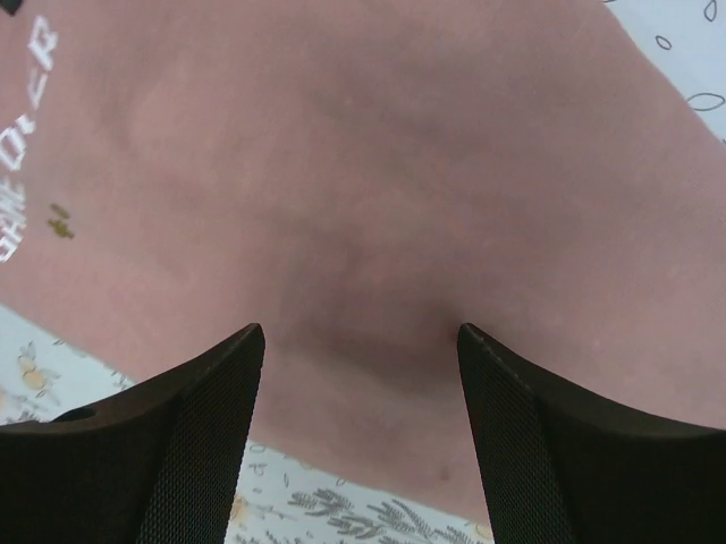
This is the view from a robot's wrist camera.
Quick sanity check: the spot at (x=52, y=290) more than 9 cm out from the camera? yep
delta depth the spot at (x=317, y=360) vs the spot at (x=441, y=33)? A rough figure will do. 5 cm
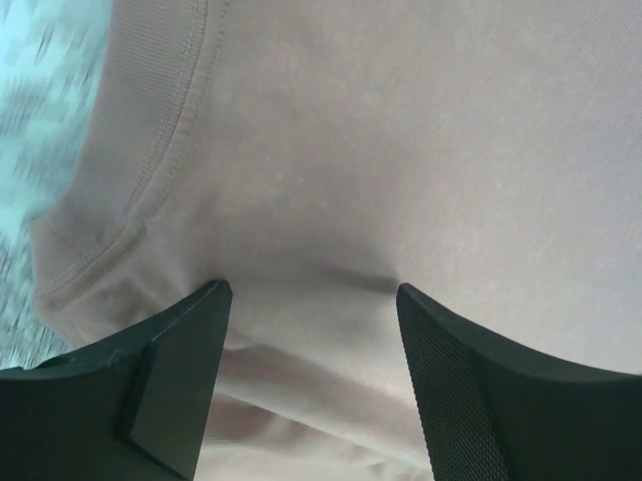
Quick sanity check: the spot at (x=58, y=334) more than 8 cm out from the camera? yep
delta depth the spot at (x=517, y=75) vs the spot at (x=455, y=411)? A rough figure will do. 4 cm
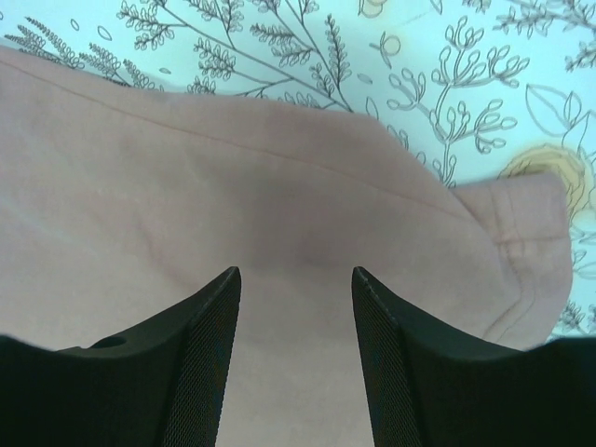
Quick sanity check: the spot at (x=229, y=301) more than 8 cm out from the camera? yep
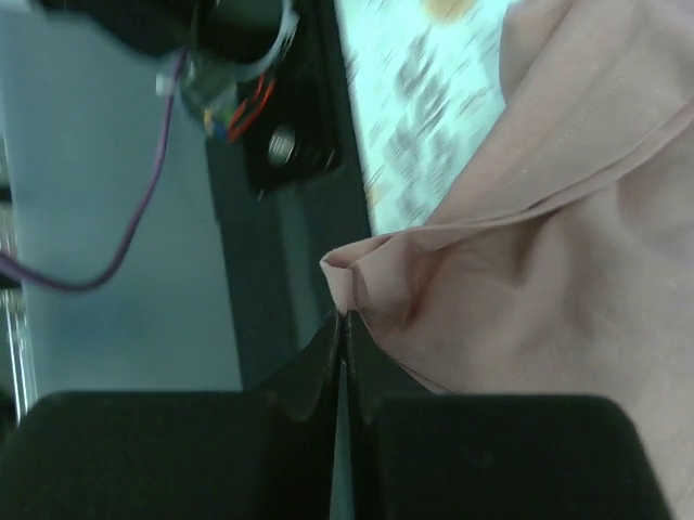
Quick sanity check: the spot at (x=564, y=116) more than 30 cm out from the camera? nope
